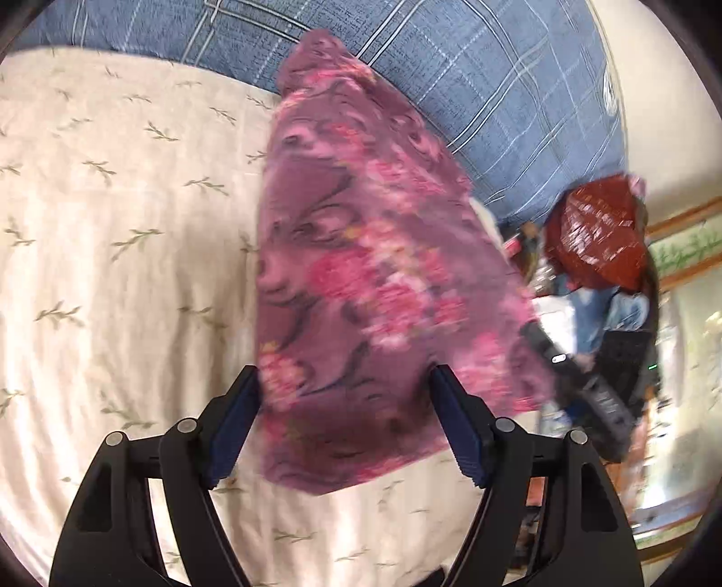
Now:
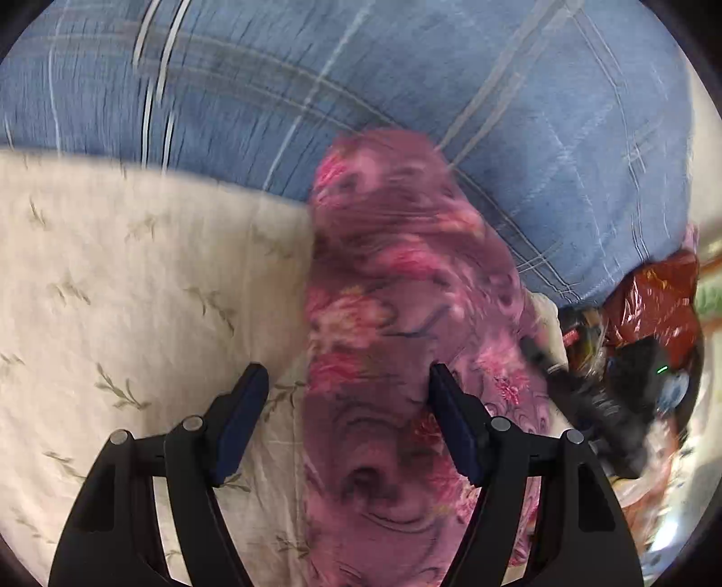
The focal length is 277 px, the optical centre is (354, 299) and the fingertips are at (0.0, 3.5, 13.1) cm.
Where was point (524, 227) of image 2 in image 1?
[429, 112]
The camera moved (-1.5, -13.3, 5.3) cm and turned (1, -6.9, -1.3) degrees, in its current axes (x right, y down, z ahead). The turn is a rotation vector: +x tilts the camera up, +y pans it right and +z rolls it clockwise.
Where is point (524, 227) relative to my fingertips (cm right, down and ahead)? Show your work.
In image 1: (429, 112)
Lens distortion: too large to triangulate
Depth by eye: about 16.9 cm
Right of the camera: about 12.3 cm
Down from the camera: about -5.2 cm
Offset = (right, down, depth) - fingertips = (12.3, -5.2, 16.9) - (0.0, 3.5, 13.1) = (12.3, -8.7, 3.8) cm
Would closing now pinch that exact spot? no
